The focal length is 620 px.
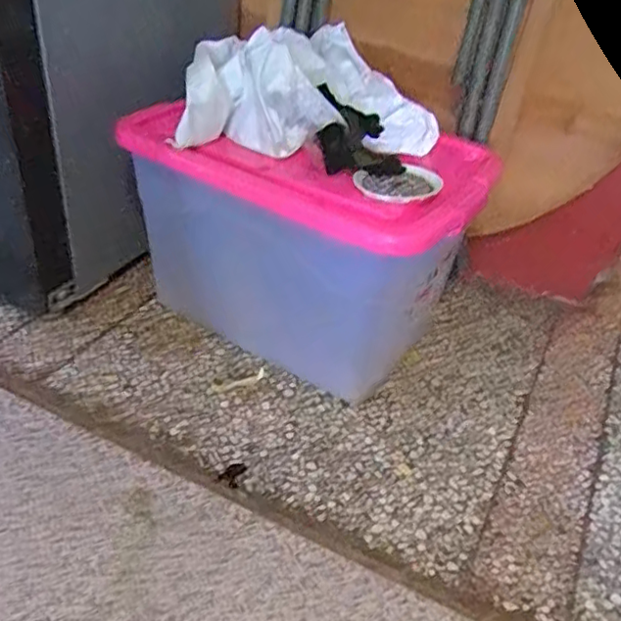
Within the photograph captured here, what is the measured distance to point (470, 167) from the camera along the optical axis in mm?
1037

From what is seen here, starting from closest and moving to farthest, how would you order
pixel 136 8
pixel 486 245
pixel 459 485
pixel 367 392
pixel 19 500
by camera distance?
1. pixel 136 8
2. pixel 19 500
3. pixel 459 485
4. pixel 367 392
5. pixel 486 245

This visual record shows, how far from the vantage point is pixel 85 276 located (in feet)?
4.202

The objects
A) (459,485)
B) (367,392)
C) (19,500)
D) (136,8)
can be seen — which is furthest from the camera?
(367,392)

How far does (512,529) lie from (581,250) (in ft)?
2.504

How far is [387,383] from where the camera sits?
3.925ft

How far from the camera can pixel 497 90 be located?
1248 mm

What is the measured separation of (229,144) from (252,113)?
66mm

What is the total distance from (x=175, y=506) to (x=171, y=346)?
0.376m

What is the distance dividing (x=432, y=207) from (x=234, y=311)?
0.488m

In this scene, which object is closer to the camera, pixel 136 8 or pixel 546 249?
pixel 136 8

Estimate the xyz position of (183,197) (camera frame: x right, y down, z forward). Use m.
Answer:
(-0.232, -0.207, 1.130)

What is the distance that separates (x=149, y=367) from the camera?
1172 mm

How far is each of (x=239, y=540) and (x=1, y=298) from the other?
2.355ft

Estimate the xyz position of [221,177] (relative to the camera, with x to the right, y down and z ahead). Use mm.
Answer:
(-150, -225, 1046)

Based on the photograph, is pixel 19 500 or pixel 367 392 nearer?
pixel 19 500

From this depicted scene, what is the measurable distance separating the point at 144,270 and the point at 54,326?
0.228 metres

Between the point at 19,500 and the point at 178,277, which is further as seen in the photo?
the point at 178,277

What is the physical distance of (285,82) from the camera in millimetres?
1013

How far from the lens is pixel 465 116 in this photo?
4.240 ft

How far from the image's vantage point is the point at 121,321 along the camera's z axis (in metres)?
1.265

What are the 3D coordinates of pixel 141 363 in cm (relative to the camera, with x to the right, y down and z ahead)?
(-32.2, 10.2, 117.5)

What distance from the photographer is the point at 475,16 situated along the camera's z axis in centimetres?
119.8
